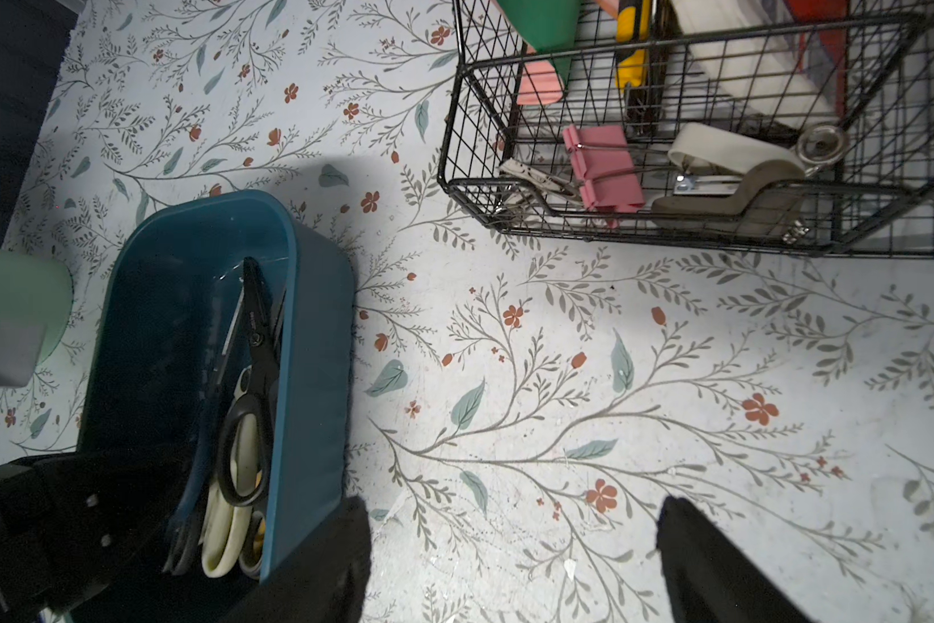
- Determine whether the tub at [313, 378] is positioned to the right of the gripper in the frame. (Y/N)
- N
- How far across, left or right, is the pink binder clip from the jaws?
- 0.045 m right
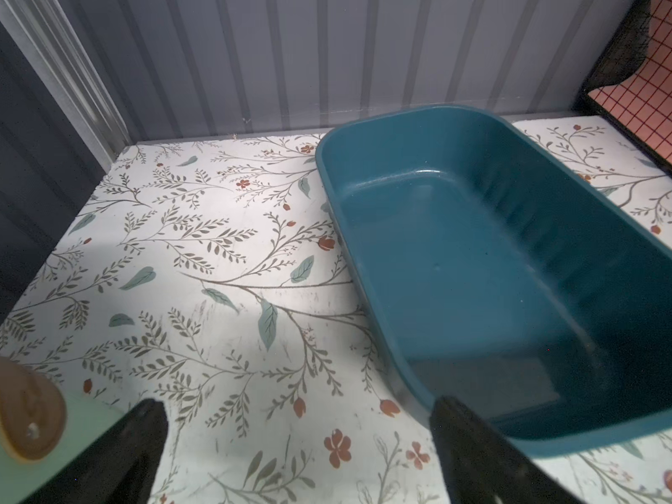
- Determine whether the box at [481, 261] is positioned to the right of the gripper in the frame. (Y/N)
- Y
